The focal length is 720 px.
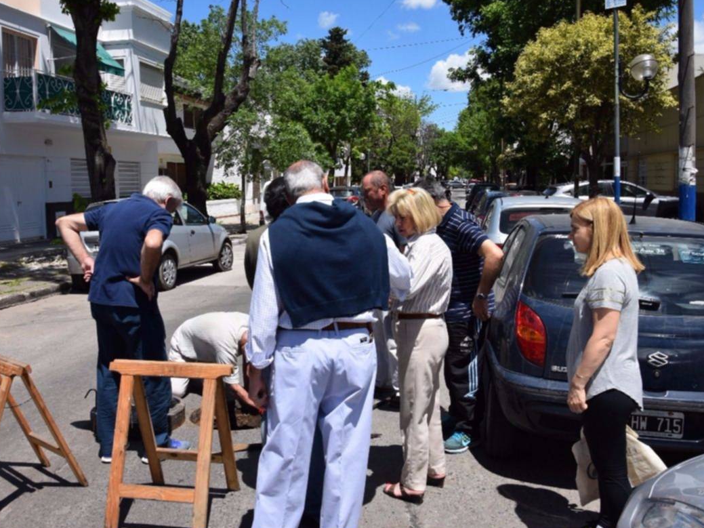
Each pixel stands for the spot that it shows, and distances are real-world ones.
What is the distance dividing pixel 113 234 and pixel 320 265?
195 centimetres

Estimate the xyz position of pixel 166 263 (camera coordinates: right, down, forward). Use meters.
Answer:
(-3.33, -0.01, 12.75)

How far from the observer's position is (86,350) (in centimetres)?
831

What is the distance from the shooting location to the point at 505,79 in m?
28.7

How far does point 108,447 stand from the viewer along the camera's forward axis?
15.5ft

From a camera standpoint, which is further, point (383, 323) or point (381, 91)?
point (381, 91)

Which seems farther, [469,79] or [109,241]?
[469,79]

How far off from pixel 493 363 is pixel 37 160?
63.5ft

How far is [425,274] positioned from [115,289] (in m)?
1.95

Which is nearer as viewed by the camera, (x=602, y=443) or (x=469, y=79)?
(x=602, y=443)

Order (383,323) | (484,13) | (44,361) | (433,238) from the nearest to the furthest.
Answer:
1. (433,238)
2. (383,323)
3. (44,361)
4. (484,13)

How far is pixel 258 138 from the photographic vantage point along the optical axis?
2474 centimetres

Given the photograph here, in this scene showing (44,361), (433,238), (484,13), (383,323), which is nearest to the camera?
(433,238)

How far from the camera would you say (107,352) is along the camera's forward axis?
15.4ft

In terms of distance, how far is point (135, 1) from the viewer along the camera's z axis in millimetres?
25256

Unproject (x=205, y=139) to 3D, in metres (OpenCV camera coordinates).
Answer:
(-4.57, -3.89, 22.29)

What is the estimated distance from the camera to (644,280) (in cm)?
449

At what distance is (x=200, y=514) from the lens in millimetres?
3535

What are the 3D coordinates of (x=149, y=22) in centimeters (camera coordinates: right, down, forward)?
(-759, -904, 2667)

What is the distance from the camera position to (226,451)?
4097 millimetres

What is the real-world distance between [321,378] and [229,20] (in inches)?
772

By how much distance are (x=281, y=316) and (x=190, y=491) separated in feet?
3.98

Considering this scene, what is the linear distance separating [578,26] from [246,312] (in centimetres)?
1455
